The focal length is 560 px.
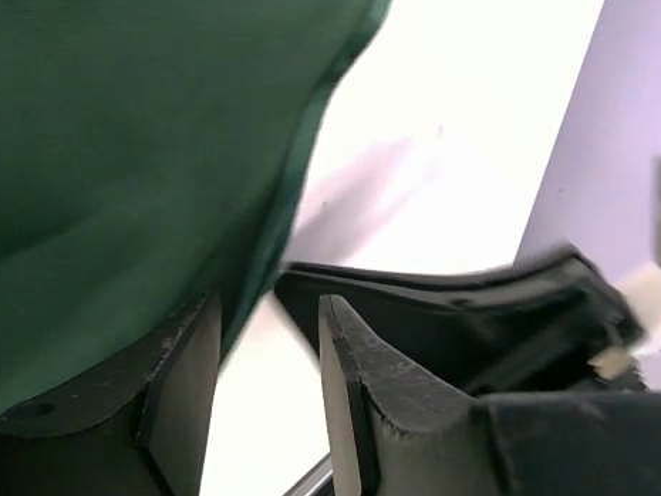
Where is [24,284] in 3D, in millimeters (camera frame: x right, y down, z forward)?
(-85, 10, 148)

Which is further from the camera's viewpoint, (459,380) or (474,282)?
(474,282)

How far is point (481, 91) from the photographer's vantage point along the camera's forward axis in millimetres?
320

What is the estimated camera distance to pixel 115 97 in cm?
14.2

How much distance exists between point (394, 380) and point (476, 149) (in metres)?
0.293

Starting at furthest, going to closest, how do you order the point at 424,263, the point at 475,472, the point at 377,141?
the point at 424,263 > the point at 377,141 > the point at 475,472

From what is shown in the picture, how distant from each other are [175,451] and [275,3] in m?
0.133

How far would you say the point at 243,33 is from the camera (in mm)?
165

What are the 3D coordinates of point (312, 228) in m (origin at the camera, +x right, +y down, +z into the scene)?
(-0.009, -0.009, 0.254)

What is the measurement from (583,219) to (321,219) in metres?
0.364

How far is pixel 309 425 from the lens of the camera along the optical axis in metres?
0.364

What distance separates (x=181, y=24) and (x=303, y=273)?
11.6 cm

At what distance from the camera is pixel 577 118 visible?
0.490 m

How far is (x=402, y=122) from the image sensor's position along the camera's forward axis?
27.0 cm

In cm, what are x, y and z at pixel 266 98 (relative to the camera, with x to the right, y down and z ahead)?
(-2.2, -5.0, 18.5)

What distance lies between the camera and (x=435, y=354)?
0.199 metres

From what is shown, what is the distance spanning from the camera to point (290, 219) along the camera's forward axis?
0.224 metres

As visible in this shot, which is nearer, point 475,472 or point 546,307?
point 475,472

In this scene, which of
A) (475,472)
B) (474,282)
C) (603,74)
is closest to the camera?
(475,472)

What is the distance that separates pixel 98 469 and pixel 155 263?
12.5 cm

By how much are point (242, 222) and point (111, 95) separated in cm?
7.5

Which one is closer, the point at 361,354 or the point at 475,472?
the point at 475,472

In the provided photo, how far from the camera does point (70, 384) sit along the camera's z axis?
0.277ft
